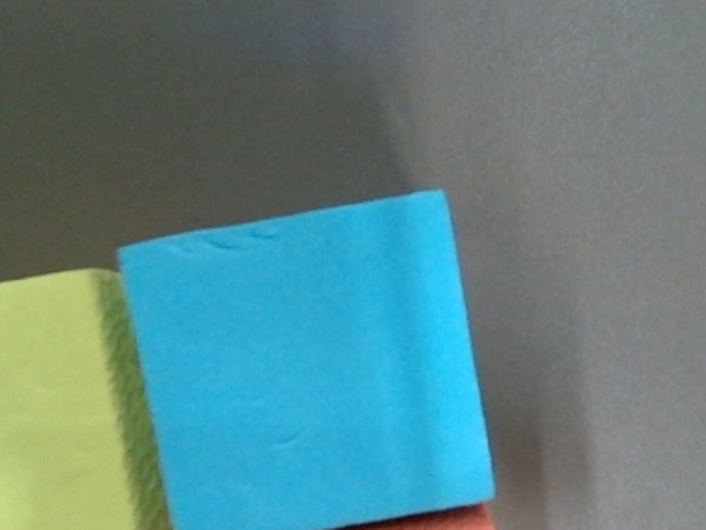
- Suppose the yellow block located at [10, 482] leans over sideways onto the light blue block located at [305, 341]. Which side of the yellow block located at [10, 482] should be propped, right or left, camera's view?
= right
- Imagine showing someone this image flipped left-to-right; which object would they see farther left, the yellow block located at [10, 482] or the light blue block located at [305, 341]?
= the light blue block
